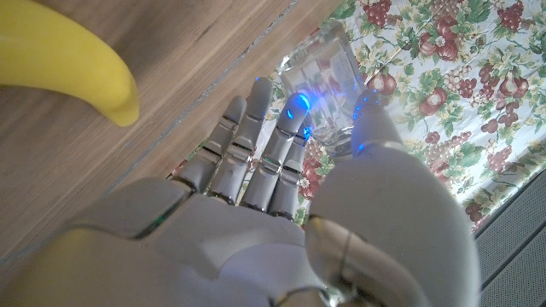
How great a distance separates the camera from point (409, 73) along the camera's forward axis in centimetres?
59.7

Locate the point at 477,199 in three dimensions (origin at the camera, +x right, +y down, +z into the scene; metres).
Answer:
(0.674, 0.121, 0.641)

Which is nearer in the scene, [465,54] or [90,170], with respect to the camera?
[90,170]

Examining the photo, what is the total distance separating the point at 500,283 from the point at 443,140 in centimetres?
108.9

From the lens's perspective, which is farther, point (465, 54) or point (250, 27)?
point (465, 54)

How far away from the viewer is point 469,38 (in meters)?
0.60

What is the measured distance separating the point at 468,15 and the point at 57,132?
985 millimetres

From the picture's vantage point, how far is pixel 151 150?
0.34 metres

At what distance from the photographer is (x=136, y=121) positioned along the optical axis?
0.24m

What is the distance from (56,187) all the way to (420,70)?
0.85 m

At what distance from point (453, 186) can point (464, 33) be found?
0.45 m

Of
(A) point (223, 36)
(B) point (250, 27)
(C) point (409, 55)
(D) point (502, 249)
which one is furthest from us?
(D) point (502, 249)

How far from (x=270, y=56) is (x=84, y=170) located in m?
0.39

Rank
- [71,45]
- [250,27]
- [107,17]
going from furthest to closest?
[250,27], [107,17], [71,45]

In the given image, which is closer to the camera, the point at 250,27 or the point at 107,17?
the point at 107,17

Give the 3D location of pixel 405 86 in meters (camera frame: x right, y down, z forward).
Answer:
(0.405, -0.214, 0.599)

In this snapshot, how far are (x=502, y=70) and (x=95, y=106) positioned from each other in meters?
0.99

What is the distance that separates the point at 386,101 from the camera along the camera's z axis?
60.0cm

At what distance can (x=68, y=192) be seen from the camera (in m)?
0.25

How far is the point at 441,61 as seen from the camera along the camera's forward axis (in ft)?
1.97

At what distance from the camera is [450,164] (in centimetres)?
62.6

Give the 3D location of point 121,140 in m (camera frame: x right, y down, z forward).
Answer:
(-0.199, -0.024, 0.246)

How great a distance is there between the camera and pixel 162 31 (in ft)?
0.54
